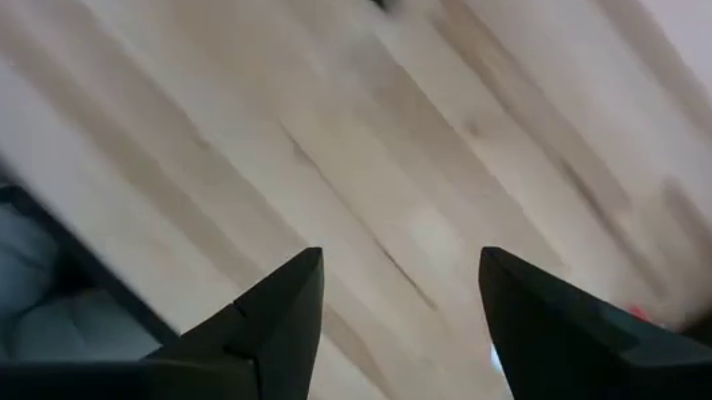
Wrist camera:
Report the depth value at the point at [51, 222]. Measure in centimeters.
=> 35.7 centimeters.
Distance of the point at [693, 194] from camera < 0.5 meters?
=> Yes.
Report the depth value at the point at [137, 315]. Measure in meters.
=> 0.369 meters.
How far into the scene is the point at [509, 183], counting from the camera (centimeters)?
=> 29.5 centimeters.
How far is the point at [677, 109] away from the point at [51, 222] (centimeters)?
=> 46.4 centimeters.
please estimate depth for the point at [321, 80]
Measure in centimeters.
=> 29.5 centimeters.
